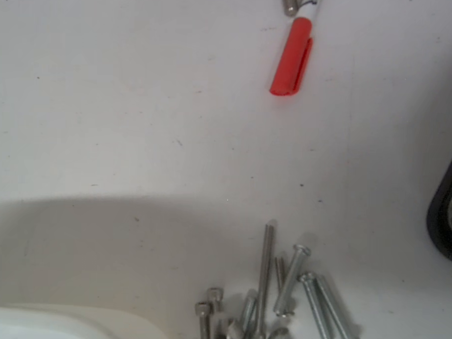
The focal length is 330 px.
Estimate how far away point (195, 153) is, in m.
0.193
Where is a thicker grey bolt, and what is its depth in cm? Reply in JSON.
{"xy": [279, 337], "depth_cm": 16.5}
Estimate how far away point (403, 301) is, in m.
0.160
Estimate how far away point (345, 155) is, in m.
0.177
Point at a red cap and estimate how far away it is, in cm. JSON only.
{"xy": [292, 65], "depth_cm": 18.3}
